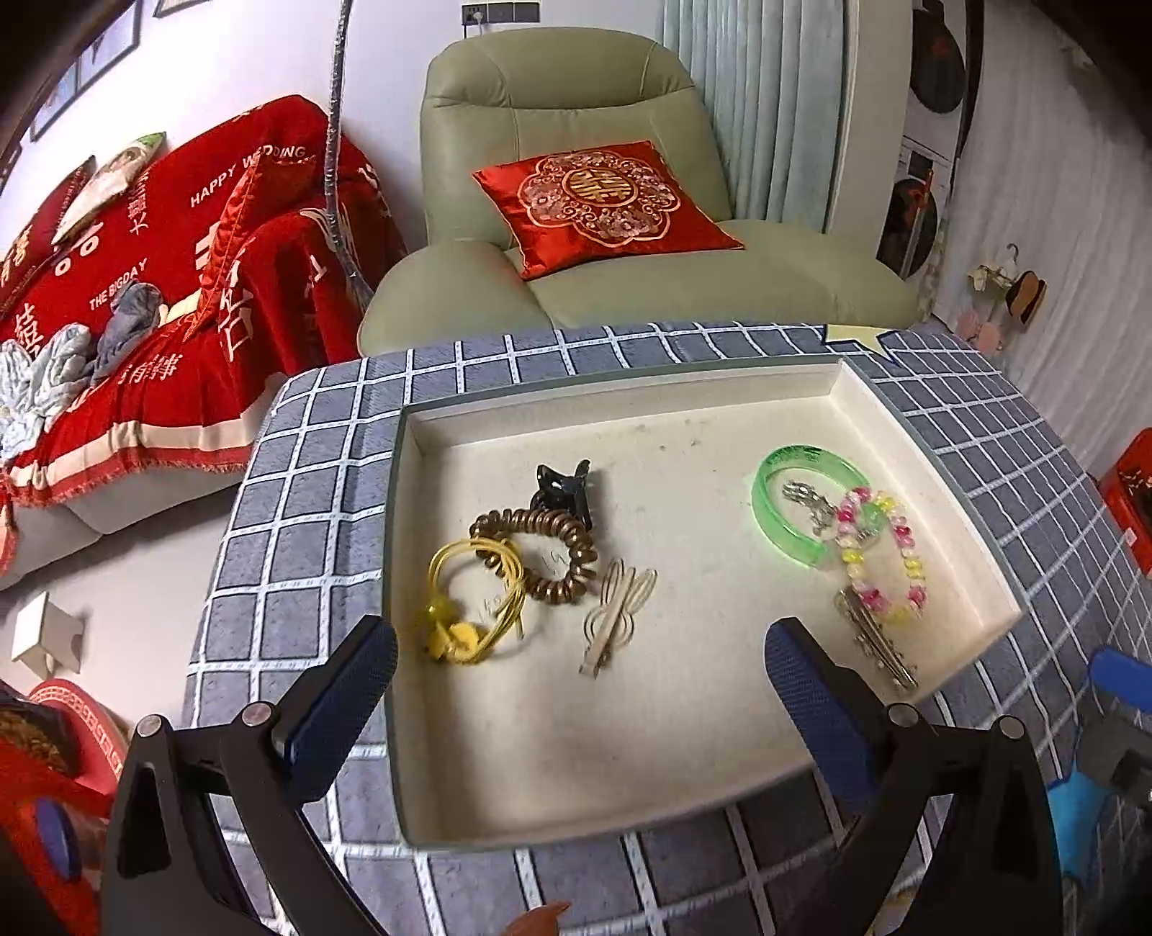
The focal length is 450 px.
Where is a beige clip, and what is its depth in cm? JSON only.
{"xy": [616, 613], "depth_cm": 17.8}
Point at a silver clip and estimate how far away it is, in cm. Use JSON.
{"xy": [875, 645], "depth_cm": 15.8}
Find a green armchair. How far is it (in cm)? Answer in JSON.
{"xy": [561, 118], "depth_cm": 77.3}
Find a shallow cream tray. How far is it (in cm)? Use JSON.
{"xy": [692, 764], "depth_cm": 13.9}
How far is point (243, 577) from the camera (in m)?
0.184
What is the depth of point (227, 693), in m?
0.144
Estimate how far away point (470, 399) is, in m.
0.229
